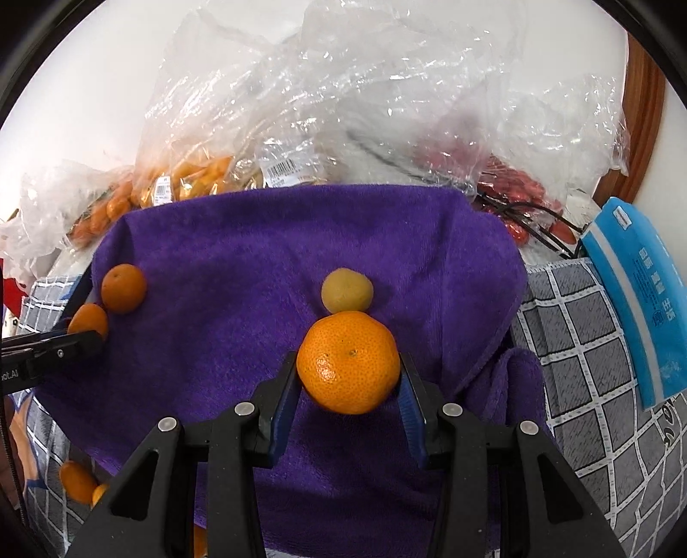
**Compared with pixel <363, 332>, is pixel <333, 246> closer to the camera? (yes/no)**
No.

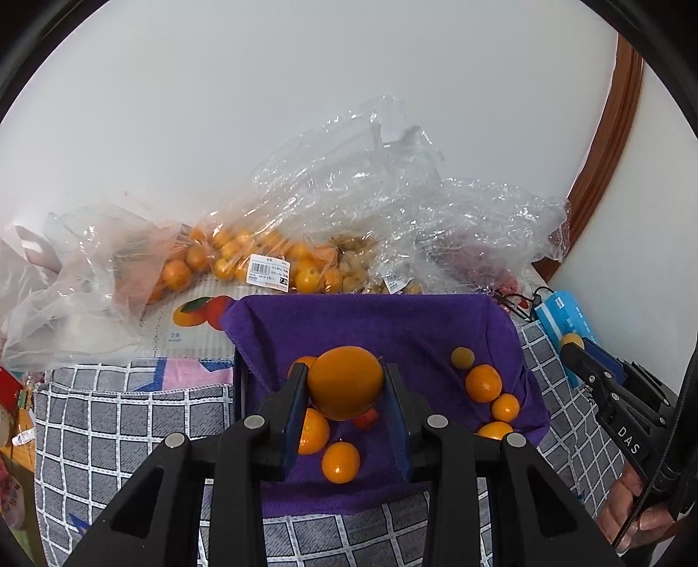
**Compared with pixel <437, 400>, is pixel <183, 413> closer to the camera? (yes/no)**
Yes.

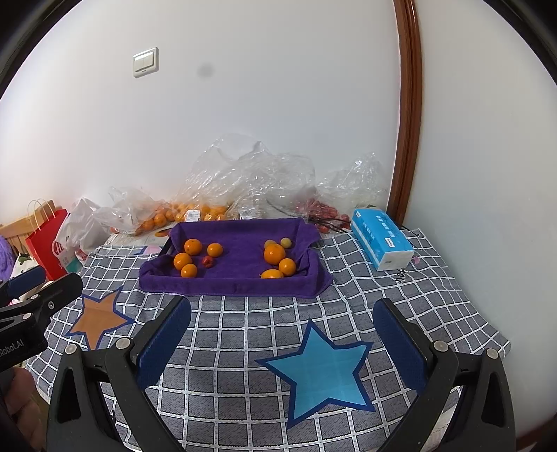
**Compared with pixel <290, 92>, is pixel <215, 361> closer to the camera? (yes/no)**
Yes.

